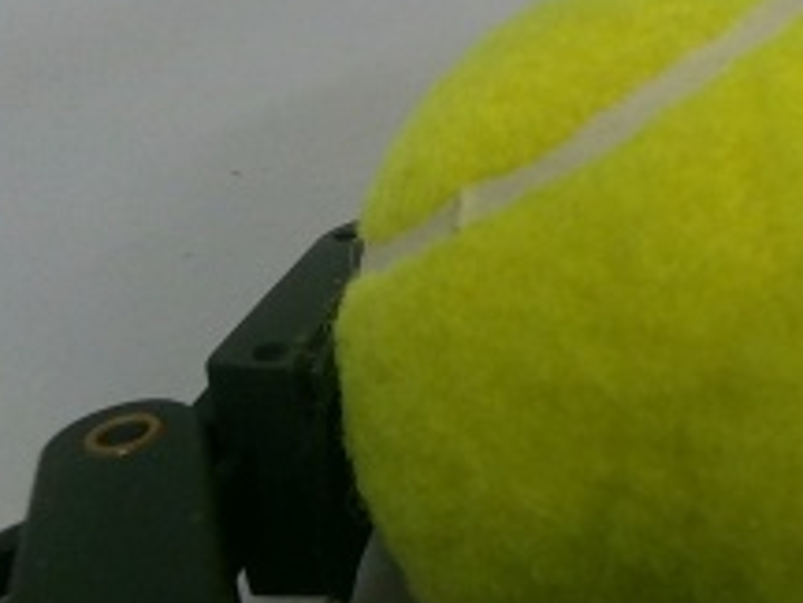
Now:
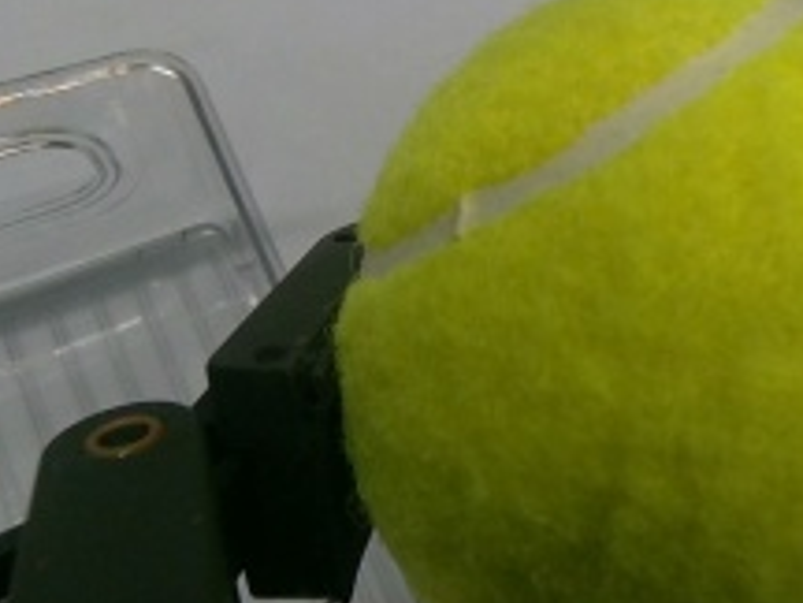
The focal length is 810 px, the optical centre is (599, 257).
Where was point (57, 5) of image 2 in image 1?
out of view
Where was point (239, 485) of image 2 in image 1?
on the gripper
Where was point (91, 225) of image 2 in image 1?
out of view
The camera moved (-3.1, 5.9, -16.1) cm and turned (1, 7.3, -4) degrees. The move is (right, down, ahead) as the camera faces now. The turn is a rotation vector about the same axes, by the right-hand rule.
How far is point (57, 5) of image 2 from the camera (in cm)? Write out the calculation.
Match in image 1: out of view, so can't triangulate
Depth by eye ≈ 24.0 cm
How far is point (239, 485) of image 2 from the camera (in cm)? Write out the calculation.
Match in image 1: it moves with the camera, so can't triangulate
Depth by eye ≈ 7.2 cm
